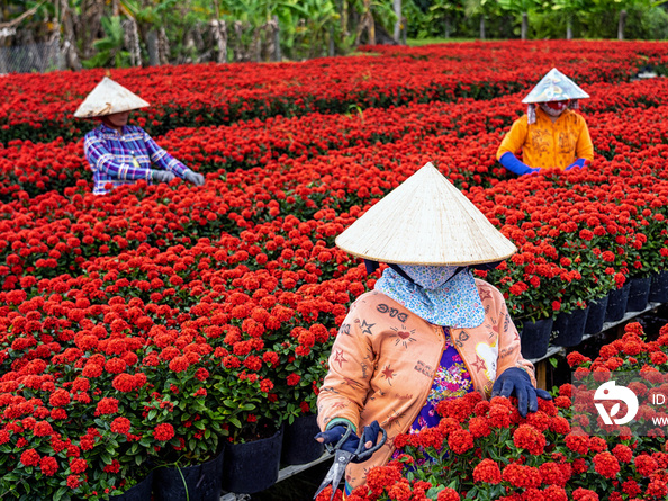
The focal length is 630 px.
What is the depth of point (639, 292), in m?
4.547
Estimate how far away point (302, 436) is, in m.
3.135
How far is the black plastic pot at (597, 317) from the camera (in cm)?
423.2
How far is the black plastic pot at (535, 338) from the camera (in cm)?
374.2
